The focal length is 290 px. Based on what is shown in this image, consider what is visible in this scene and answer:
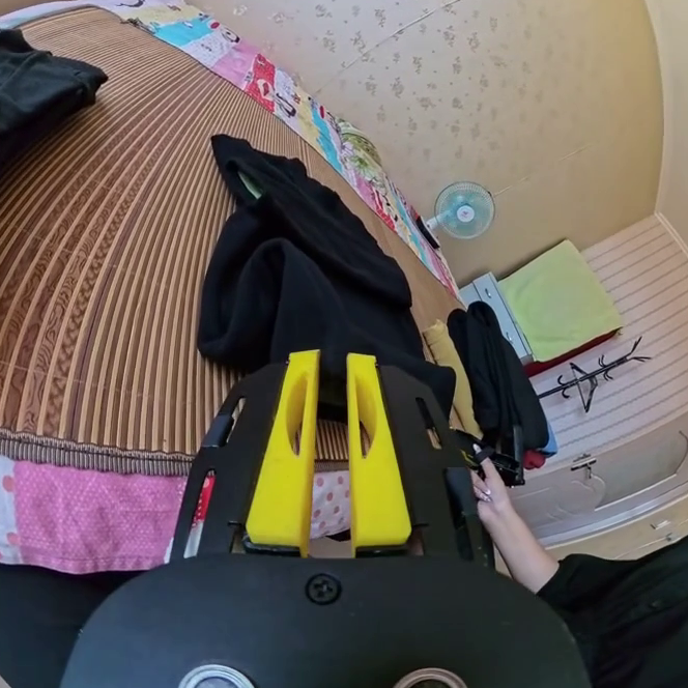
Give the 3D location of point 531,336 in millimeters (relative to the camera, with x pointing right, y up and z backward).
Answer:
(1876, 100, -2605)

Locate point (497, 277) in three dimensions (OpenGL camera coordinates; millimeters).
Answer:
(1717, 762, -2991)

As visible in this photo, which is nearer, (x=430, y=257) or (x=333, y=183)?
(x=333, y=183)

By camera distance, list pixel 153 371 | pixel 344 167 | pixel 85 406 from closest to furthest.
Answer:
pixel 85 406 < pixel 153 371 < pixel 344 167

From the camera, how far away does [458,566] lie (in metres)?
0.05

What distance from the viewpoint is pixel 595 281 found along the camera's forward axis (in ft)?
7.34

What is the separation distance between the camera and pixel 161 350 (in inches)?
9.34

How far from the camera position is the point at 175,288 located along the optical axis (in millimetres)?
277

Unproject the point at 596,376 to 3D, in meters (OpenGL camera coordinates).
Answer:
(2.513, -0.282, -2.265)

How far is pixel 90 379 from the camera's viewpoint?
174 mm

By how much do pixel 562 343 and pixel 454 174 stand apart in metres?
1.84

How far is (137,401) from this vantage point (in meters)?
0.20

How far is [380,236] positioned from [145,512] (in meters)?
1.05

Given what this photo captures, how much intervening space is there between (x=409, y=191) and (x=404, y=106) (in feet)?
2.20

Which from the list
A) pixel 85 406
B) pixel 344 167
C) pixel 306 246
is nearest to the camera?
pixel 85 406

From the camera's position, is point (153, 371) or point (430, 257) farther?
point (430, 257)

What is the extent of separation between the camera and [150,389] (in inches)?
8.43

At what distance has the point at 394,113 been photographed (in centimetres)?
151.5

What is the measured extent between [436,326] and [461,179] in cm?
177.4

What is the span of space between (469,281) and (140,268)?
126.66 inches

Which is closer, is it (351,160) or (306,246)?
(306,246)

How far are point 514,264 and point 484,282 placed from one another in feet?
1.48

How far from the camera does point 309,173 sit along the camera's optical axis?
2.443ft
